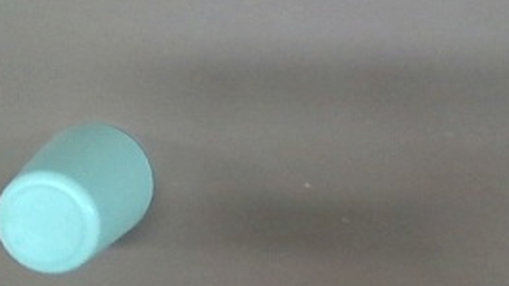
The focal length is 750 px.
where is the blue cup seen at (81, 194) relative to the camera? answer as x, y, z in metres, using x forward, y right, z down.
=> 0.378, -0.104, 0.025
